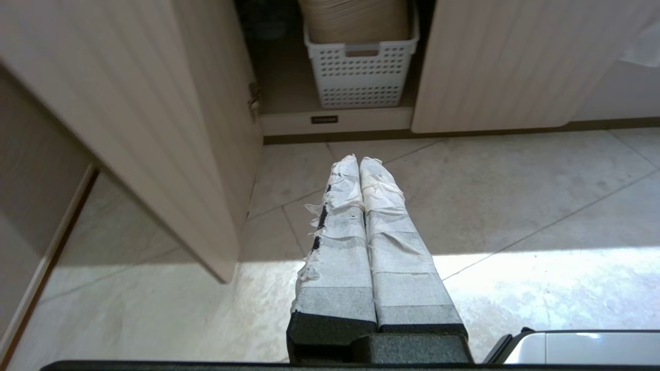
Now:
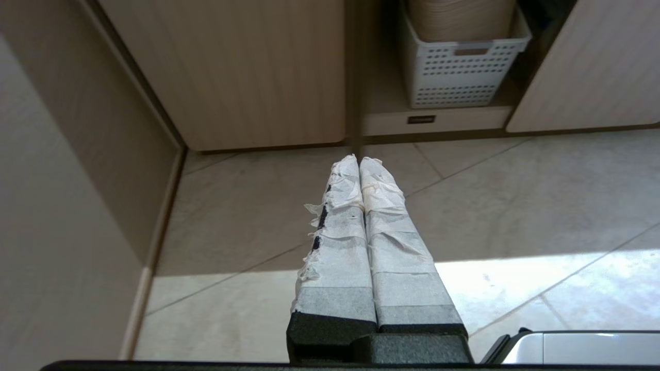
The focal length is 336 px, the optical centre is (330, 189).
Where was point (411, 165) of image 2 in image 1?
[319, 164]
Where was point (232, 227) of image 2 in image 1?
[137, 221]
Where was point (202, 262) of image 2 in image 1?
[102, 254]
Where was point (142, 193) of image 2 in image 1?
[42, 187]
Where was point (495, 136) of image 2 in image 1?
[409, 137]
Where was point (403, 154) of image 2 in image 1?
[313, 154]
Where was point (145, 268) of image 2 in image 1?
[43, 259]
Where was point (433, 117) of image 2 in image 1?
[336, 117]
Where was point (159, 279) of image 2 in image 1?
[59, 269]
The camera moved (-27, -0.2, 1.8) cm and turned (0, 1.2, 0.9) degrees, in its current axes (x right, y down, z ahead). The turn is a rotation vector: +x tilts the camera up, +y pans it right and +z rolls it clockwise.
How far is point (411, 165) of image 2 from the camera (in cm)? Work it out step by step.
In image 1: (319, 164)
Lens distortion: small
Without the rotation = (319, 164) rotated by (0, -1.2, -0.9) degrees = (312, 164)
Shift in x = 312 - 411 = -99 px
Pixels from centre = 312 - 330 = -18 px
Depth = (focal length * move right - pixels from centre * move ahead) / shift = (336 * (-27) - (-18) * 1.8) / (-99) = (-9072 - (-32.4)) / (-99) = -9039.6 / (-99) = 91.3 cm
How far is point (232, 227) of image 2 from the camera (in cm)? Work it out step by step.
In image 1: (137, 221)
Lens distortion: small
Without the rotation = (137, 221) rotated by (0, -1.2, -0.9) degrees = (128, 225)
Shift in x = 128 - 232 = -104 px
Pixels from centre = 128 - 330 = -202 px
Depth = (focal length * move right - pixels from centre * move ahead) / shift = (336 * (-27) - (-202) * 1.8) / (-104) = (-9072 - (-363.6)) / (-104) = -8708.4 / (-104) = 83.7 cm
